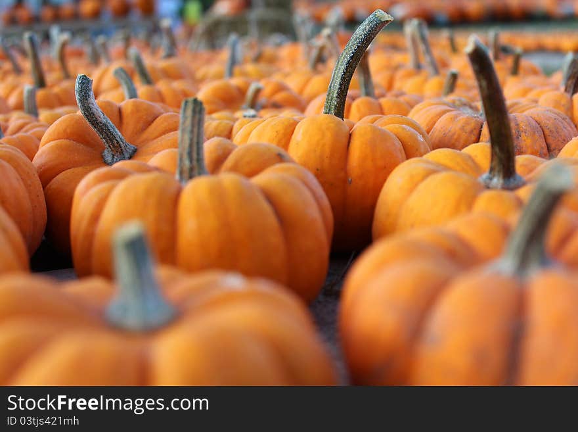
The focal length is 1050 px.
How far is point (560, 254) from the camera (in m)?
0.284
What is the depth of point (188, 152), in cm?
34.0
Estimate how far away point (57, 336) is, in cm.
25.6
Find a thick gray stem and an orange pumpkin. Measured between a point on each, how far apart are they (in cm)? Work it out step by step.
Thick gray stem: at (136, 285), depth ≈ 25.8 cm
Orange pumpkin: at (210, 212), depth ≈ 31.8 cm
Offset across the image ≈ 2.3 cm
Depth offset = 31.8 − 25.8 = 6.0 cm
Total distance = √(offset across the image² + depth offset²) = √(2.3² + 6.0²) = 6.4 cm
